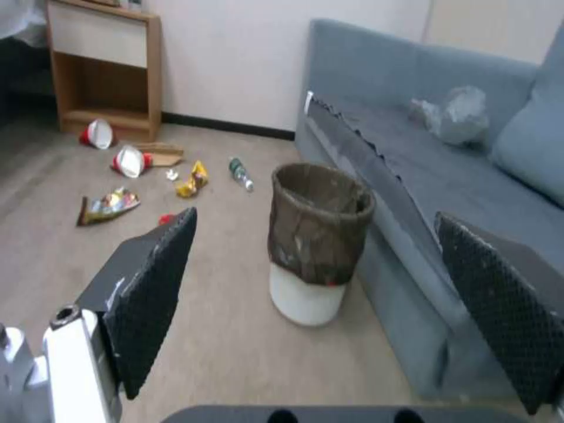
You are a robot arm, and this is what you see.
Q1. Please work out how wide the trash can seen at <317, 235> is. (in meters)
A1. I'd say 0.226m.

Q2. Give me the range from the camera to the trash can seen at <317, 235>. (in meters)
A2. The depth is 0.611m.

